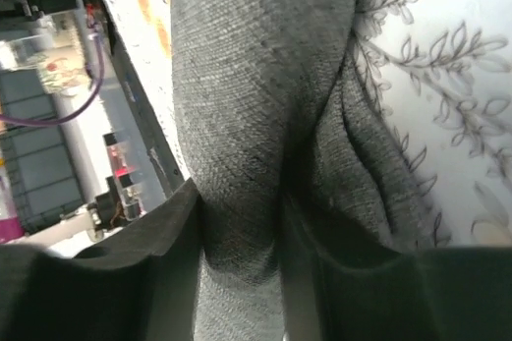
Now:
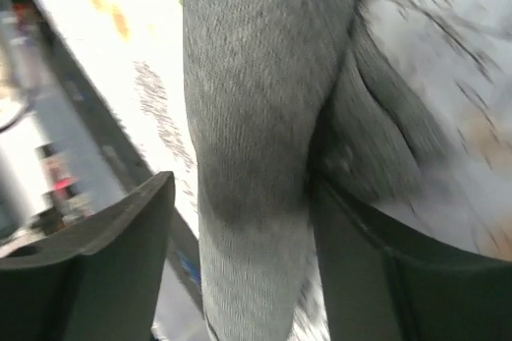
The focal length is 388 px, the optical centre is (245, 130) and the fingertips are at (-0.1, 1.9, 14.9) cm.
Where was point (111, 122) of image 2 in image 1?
[155, 126]
